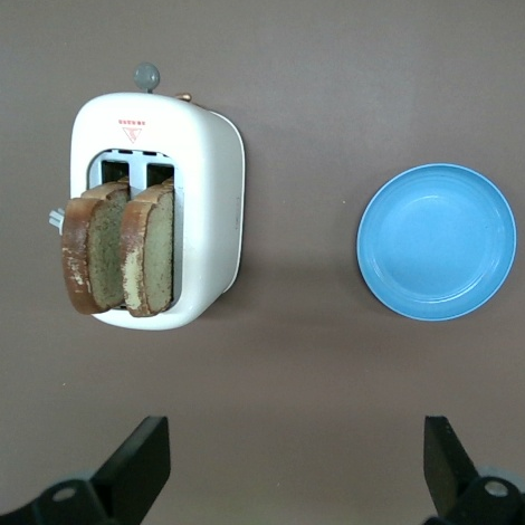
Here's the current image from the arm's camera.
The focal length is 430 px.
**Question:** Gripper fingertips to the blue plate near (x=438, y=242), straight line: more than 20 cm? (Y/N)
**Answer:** Y

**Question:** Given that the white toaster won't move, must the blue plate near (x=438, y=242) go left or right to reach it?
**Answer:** left

